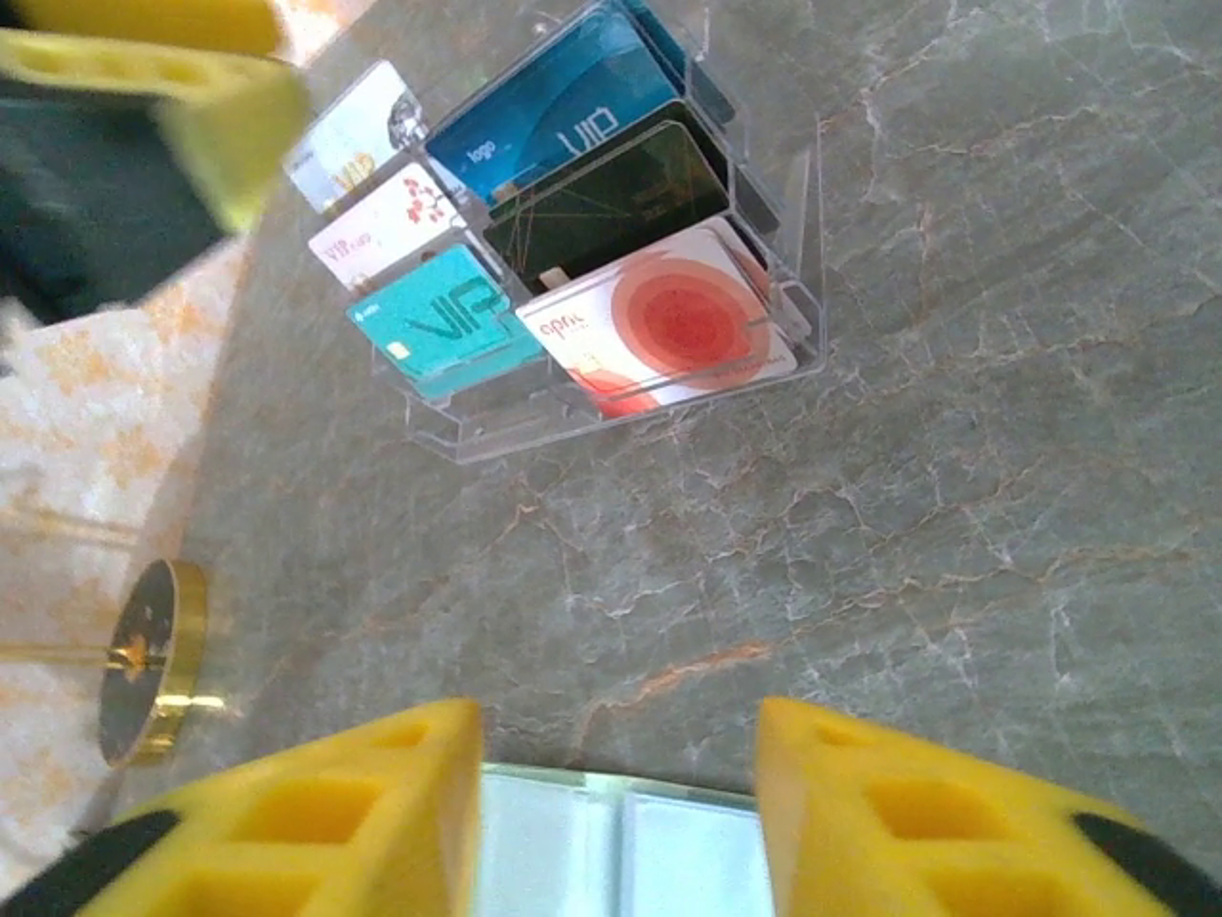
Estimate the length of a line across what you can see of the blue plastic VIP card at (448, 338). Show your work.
True span ≈ 5.4 cm
Edges: (409, 273), (476, 383)
Span in pixels = sqrt((476 - 409)^2 + (383 - 273)^2) = 129 px
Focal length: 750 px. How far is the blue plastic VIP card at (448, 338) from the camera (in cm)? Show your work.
Depth = focal length * true span / span in pixels = 750 * 5.4 / 129 = 31.4 cm
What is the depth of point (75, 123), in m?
0.147
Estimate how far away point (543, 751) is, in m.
0.282
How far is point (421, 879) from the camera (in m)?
0.066
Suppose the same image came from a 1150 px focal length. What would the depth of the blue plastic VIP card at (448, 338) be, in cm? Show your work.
Depth = focal length * true span / span in pixels = 1150 * 5.4 / 129 = 48.1 cm
